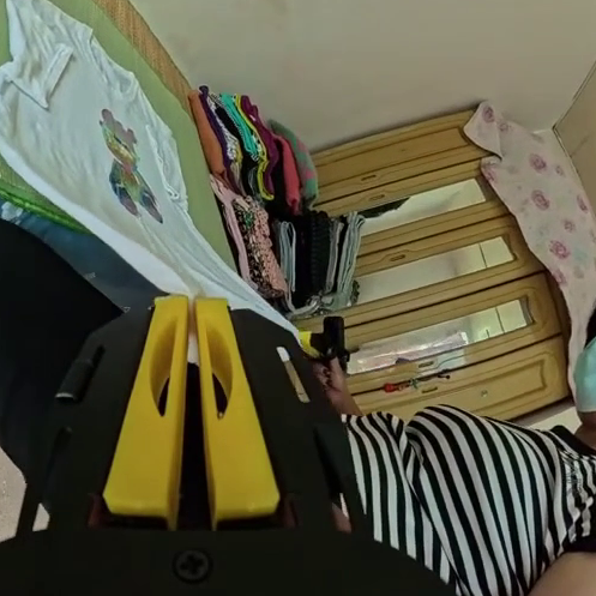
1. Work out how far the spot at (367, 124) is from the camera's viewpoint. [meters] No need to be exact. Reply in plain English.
2.7 m or so.
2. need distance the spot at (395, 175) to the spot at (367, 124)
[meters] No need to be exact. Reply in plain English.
I get 0.5 m.
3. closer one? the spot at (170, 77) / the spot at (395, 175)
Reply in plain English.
I'd say the spot at (170, 77).
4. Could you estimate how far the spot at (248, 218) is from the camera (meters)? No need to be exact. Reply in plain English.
Approximately 1.6 m.
